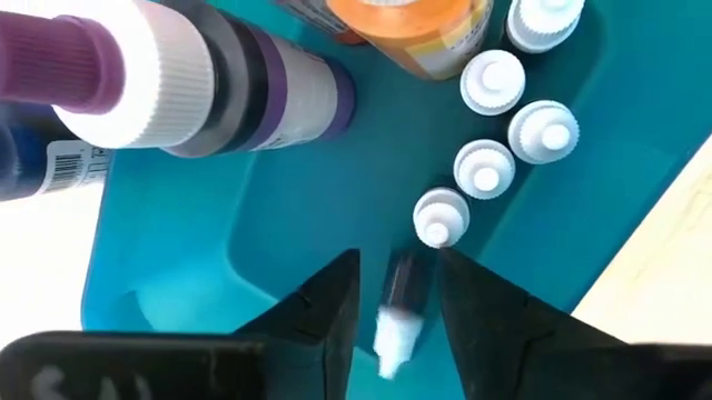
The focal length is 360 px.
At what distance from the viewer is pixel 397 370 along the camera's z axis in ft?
0.555

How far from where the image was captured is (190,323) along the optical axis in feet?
0.506

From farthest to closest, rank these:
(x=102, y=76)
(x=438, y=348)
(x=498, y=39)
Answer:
(x=438, y=348) → (x=498, y=39) → (x=102, y=76)

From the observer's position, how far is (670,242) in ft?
0.434

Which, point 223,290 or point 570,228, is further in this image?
point 223,290

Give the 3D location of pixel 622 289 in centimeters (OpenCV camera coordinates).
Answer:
(10.3, 3.4, 14.0)

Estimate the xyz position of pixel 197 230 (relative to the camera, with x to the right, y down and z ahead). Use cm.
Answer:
(-7.3, 1.2, 16.2)

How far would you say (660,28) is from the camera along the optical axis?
11.6 centimetres

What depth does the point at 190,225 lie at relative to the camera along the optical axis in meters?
0.157

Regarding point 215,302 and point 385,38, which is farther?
point 215,302

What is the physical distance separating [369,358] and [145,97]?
0.499 ft

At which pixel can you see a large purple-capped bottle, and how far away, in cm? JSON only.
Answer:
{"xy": [167, 77], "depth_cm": 6.1}

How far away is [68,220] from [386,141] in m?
0.201

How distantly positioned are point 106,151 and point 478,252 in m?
0.148

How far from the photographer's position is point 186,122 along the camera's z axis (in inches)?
2.69

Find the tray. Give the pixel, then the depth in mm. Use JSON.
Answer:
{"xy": [167, 245], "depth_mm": 149}

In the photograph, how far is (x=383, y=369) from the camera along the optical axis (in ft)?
0.547

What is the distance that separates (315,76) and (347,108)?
0.034 m

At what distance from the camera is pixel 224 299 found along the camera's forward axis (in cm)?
17.4
